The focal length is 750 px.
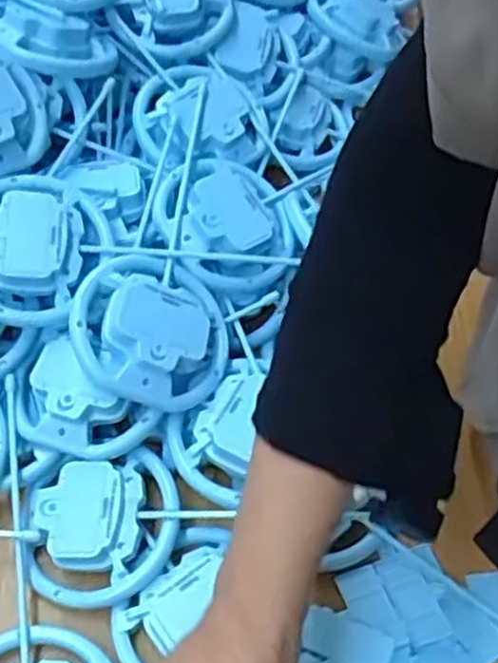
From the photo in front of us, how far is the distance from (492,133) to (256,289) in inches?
10.43

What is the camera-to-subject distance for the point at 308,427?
14.64 inches

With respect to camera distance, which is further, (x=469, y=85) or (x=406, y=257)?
(x=406, y=257)

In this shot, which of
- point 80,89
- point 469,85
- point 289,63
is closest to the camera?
point 469,85

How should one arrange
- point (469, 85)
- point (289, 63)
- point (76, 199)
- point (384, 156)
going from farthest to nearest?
1. point (289, 63)
2. point (76, 199)
3. point (384, 156)
4. point (469, 85)

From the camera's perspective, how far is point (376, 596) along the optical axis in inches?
18.00

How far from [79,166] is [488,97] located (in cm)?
33.8

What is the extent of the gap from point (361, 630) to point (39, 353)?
0.867 ft

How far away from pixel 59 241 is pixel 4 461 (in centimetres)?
14.1

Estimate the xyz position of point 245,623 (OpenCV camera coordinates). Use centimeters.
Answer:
(-0.2, 13.1, 33.7)

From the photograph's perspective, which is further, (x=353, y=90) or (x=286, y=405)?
(x=353, y=90)

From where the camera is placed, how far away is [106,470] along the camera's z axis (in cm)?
45.8

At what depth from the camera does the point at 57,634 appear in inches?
16.86

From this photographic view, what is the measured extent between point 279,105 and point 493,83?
381 millimetres

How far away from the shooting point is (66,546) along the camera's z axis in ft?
1.432

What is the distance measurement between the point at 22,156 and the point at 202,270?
144 millimetres

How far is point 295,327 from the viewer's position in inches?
14.72

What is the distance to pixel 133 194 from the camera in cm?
53.2

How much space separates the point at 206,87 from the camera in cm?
57.2

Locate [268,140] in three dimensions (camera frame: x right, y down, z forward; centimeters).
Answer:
(1.5, -15.2, 60.5)

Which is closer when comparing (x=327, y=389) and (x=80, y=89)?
(x=327, y=389)

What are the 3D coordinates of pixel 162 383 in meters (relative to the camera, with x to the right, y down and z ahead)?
(-0.053, 0.032, 0.459)

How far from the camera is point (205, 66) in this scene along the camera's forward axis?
2.002 ft
